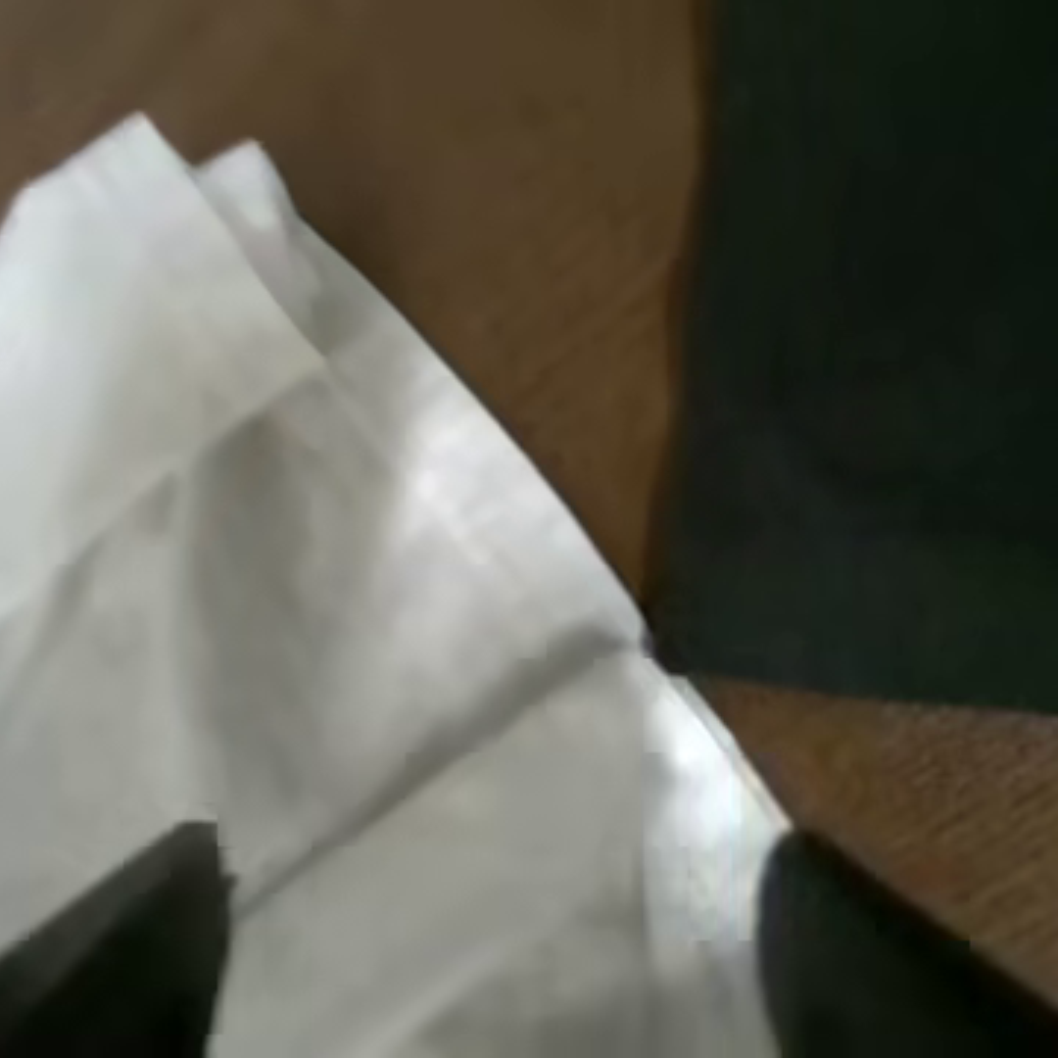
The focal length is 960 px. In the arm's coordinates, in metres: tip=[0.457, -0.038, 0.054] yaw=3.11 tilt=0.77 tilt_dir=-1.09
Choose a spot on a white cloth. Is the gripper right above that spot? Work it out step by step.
White cloth: at (216, 589)
Going straight down, the gripper lands at: (660, 829)
Offset right in the image ≈ -0.091 m
Offset up in the image ≈ 0.043 m
Image right, in the arm's axes = (cos(yaw), sin(yaw)) = (cos(3.11), sin(3.11)) = (-1.000, 0.032)
Image up, in the arm's axes = (-sin(yaw), cos(yaw)) = (-0.032, -1.000)
Move = offset right × image right + offset up × image up = -0.091 × (-1.000, 0.032) + 0.043 × (-0.032, -1.000) = (0.090, -0.046) m
Target = tip + move = (0.457, -0.038) + (0.090, -0.046) = (0.547, -0.084) m
Distance to move = √(0.090² + (-0.046)²) = 0.101 m
Lined up (within 0.02 m)? 0.101 ≥ 0.02, so no
